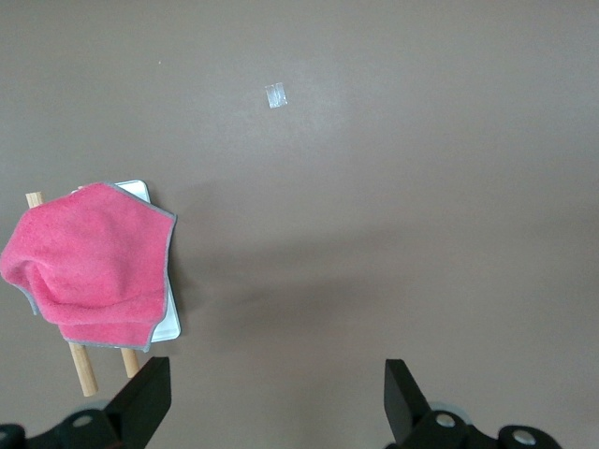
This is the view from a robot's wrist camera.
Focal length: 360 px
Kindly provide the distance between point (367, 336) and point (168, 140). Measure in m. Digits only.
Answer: 0.407
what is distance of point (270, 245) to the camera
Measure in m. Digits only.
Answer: 0.526
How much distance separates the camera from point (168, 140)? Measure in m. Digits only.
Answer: 0.497
